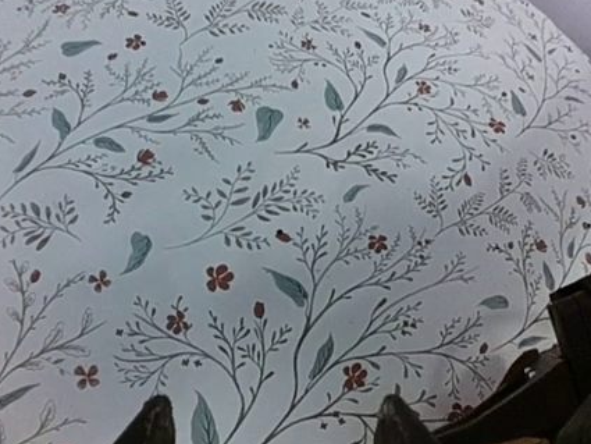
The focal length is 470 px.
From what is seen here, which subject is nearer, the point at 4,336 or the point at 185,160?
the point at 4,336

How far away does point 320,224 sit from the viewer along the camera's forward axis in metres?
0.302

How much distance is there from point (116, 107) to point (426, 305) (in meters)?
0.246

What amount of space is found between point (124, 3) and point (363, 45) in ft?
0.699

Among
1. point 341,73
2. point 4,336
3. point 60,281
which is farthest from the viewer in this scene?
point 341,73

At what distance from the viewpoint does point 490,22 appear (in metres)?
0.475

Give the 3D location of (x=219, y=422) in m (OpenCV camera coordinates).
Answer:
(-0.039, 0.106, 0.233)

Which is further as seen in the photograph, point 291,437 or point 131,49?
point 131,49

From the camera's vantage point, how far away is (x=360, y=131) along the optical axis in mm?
347

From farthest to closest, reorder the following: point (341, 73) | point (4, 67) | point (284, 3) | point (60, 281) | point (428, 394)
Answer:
point (284, 3) > point (341, 73) > point (4, 67) > point (428, 394) > point (60, 281)

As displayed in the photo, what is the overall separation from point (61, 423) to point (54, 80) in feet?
0.770

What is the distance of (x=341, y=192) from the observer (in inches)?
12.50

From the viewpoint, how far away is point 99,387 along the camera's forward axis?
22.5cm

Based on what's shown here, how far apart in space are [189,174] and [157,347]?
0.367ft

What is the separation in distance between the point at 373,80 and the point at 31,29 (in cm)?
28.7

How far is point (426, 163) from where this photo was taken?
0.349 m

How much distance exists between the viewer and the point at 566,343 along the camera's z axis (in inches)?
5.81

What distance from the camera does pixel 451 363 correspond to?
0.279 metres

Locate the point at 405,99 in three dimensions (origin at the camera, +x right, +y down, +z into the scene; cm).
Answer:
(9.1, -10.0, 37.5)

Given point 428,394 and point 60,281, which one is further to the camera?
point 428,394

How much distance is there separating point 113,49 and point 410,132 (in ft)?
0.792

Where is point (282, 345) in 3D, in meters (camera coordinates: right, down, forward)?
(-0.007, 0.070, 0.261)

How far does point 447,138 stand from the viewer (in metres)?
0.367
